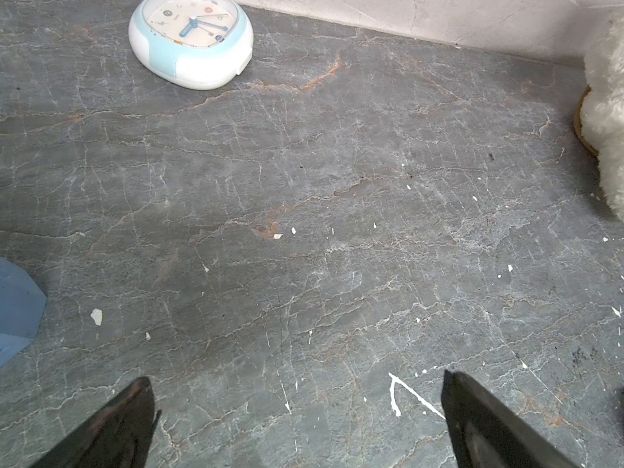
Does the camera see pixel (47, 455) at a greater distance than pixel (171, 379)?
no
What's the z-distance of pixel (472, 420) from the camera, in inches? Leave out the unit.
3.3
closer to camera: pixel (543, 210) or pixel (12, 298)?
pixel (12, 298)
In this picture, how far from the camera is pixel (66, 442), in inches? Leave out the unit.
2.5
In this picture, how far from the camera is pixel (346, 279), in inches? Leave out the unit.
9.3
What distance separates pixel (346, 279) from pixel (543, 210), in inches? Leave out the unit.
9.4
